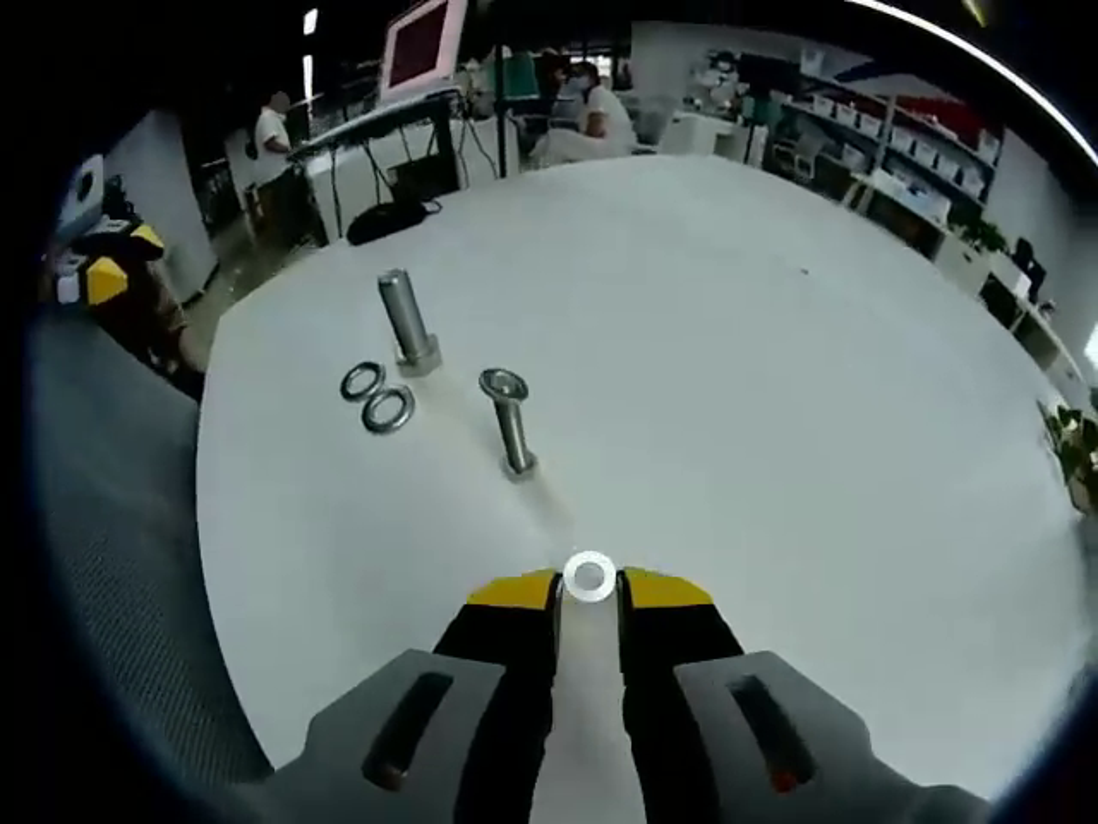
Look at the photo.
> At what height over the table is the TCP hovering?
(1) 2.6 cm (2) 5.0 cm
1
